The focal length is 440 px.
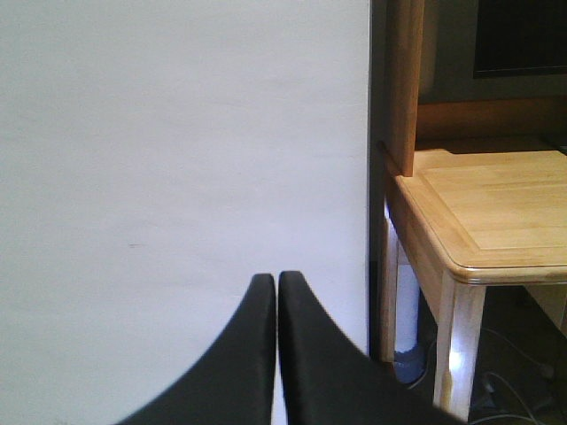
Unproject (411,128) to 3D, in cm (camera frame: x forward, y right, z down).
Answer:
(74.7, 23.2, -11.0)

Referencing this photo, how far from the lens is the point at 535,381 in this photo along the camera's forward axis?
1.229m

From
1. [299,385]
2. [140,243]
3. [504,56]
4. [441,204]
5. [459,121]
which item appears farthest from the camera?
[459,121]

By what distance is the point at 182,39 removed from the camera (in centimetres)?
70.1

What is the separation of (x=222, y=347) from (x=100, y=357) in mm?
1037

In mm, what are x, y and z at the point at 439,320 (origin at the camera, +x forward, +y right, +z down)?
(593, 222, 169)

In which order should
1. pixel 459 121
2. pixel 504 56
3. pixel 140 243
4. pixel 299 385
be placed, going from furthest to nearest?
pixel 459 121, pixel 140 243, pixel 504 56, pixel 299 385

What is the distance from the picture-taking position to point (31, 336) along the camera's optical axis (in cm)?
97.1

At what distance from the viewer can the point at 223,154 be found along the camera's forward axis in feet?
2.551

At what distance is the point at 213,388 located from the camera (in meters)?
0.068

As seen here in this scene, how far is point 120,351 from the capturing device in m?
0.977

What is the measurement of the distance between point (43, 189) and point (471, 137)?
0.880m

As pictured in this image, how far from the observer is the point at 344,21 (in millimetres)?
681

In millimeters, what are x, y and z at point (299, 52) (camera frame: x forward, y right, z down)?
(703, 40, -225)

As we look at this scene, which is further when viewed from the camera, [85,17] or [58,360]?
[58,360]

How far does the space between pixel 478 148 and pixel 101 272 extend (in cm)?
80.4

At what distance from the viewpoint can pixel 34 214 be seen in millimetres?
845

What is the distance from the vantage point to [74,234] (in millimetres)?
857

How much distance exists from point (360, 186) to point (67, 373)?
0.787m

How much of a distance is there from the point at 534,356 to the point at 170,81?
1.265 m

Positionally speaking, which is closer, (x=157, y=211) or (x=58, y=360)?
(x=157, y=211)
